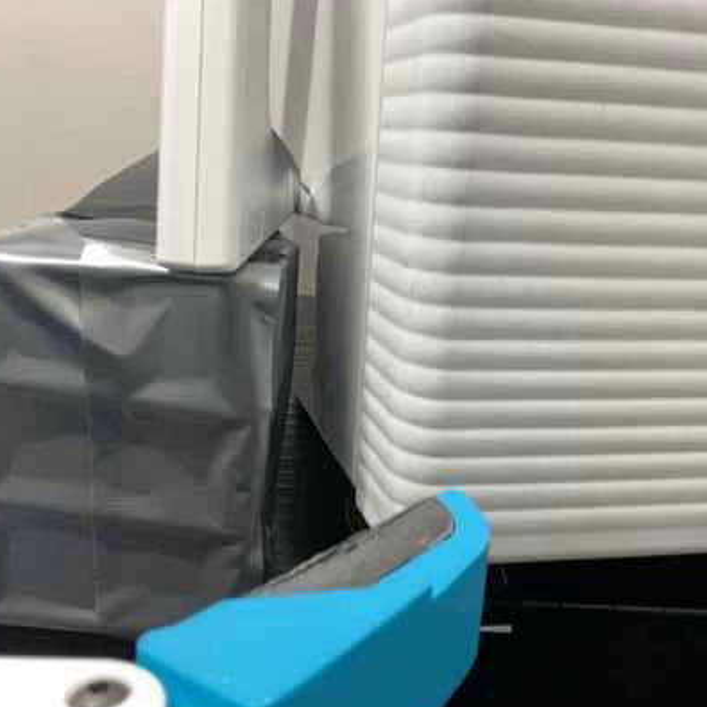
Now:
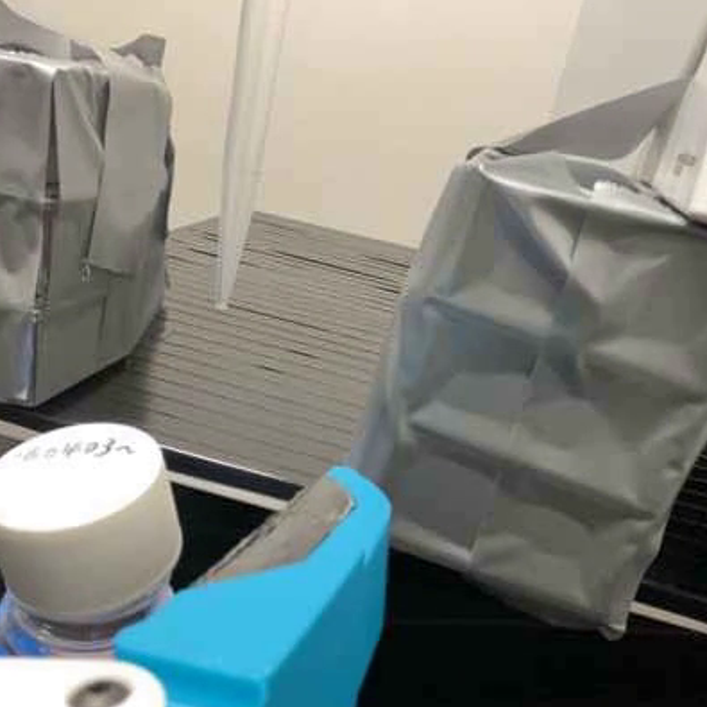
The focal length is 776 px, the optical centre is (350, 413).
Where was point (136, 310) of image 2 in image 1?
out of view
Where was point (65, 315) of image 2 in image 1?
out of view
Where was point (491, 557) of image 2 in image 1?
[115, 612]
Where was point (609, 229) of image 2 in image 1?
[106, 286]
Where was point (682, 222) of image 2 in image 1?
[165, 269]
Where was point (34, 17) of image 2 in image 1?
out of view
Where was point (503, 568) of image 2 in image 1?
[130, 619]
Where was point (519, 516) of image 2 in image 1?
[128, 566]
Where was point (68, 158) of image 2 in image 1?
out of view
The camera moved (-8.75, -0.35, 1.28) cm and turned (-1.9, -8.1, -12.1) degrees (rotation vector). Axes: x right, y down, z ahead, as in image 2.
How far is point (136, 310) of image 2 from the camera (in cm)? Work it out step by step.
Same point in image 1: out of view, so can't triangulate
Depth ≈ 32.9 cm
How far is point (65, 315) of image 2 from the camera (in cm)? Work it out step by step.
Same point in image 1: out of view, so can't triangulate
Depth ≈ 27.3 cm
